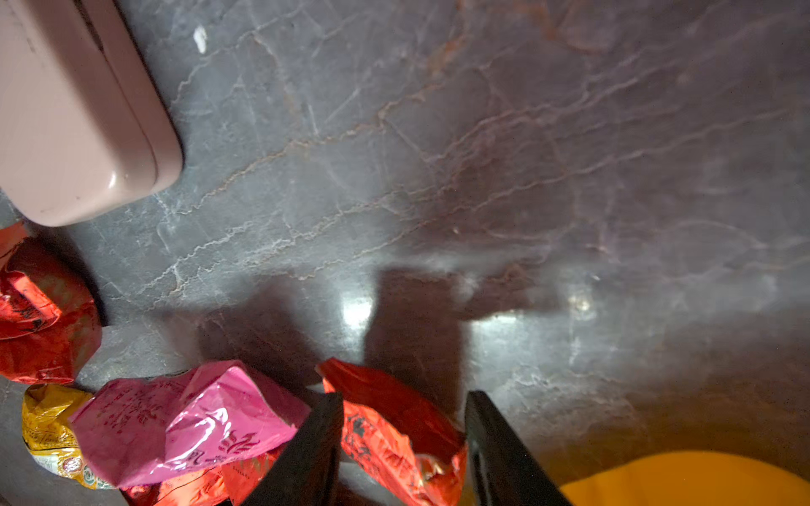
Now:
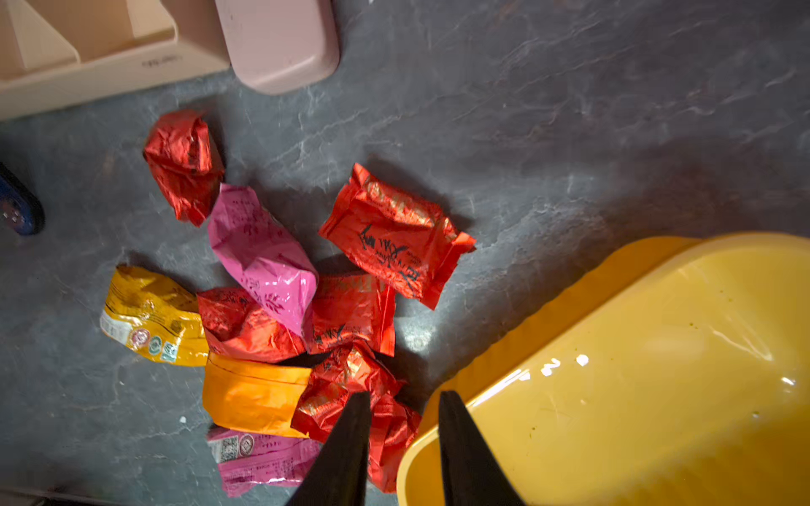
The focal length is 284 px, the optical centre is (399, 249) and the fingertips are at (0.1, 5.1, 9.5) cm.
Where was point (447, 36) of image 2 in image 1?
[341, 111]
